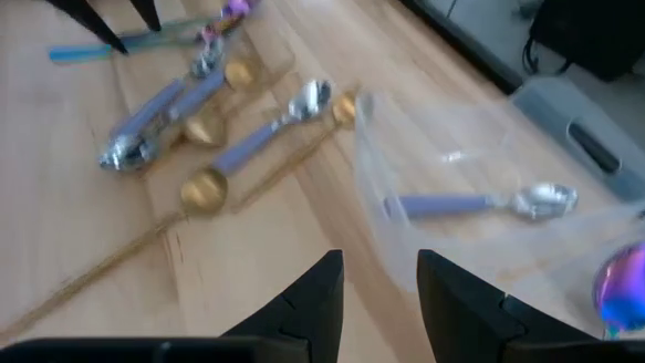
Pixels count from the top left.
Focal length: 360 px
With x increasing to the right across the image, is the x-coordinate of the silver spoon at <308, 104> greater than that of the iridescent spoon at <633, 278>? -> No
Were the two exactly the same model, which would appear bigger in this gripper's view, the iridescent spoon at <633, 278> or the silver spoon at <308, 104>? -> The iridescent spoon
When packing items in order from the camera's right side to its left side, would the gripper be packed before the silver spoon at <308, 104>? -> Yes
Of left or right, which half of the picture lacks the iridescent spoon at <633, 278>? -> Left
